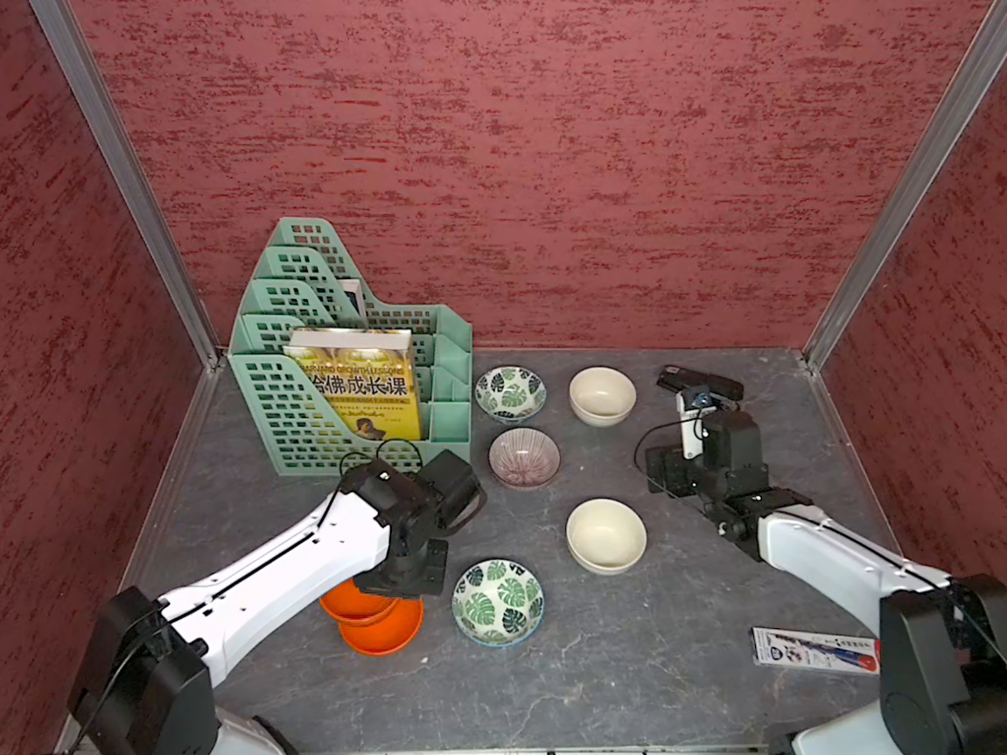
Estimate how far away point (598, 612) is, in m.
0.910
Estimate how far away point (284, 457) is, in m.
1.012
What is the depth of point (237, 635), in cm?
44.9
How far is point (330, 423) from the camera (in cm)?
94.9
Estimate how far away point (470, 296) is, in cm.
117.6
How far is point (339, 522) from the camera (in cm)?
53.6
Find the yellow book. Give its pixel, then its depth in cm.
(368, 377), 89.4 cm
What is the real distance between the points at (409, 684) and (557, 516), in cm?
33.3
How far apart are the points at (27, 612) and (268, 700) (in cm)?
31.1
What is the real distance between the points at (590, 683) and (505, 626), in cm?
13.4
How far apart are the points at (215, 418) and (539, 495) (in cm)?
59.1
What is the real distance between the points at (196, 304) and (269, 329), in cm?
34.4
